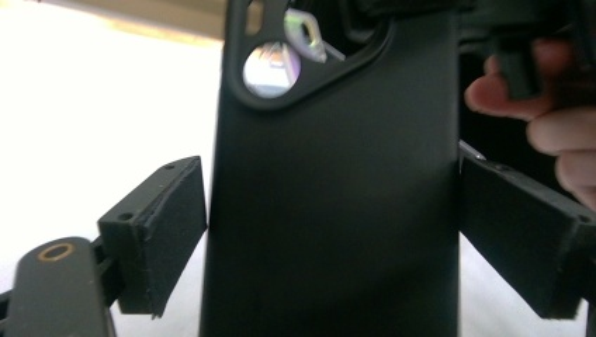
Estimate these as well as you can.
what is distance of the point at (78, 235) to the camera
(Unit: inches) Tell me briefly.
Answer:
Roughly 5.8 in from the viewpoint.
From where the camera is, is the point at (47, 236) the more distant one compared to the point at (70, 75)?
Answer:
No.
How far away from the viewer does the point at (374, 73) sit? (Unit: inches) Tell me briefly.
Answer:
Roughly 3.8 in.
